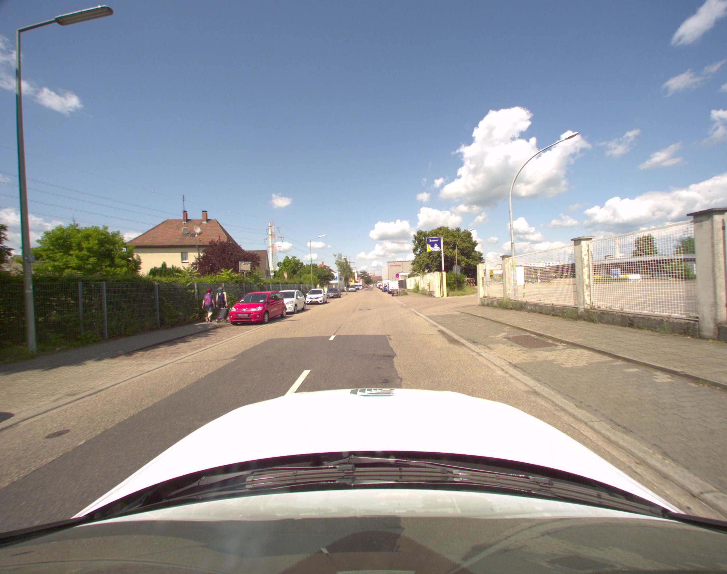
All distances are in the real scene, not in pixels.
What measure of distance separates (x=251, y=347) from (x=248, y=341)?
118 cm

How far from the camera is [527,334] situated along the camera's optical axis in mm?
7345

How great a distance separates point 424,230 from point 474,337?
49500mm

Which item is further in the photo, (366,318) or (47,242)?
(47,242)

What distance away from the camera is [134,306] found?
1043 centimetres

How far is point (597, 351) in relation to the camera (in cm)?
519

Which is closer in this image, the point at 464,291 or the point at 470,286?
the point at 464,291

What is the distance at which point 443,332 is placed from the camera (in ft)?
28.3

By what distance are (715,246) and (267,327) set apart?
42.2 feet

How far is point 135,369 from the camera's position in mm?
6033

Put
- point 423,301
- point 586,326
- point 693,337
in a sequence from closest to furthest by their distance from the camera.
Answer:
1. point 693,337
2. point 586,326
3. point 423,301

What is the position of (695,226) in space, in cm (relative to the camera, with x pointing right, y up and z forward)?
(622, 111, 518)

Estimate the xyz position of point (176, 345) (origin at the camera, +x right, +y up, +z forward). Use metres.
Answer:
(-6.03, -1.87, 8.51)

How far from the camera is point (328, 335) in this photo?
8665 mm

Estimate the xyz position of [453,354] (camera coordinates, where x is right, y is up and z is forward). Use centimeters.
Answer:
(186, -149, 598)

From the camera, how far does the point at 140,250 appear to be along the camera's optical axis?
31265 millimetres

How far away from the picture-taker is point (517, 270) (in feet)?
43.8

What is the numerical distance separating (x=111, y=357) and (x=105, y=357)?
17 cm

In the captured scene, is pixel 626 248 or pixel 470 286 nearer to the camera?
pixel 626 248

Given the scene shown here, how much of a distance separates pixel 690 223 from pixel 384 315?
1032cm

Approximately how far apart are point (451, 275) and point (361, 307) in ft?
51.1

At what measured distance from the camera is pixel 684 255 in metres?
5.46

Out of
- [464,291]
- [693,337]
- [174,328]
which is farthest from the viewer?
[464,291]
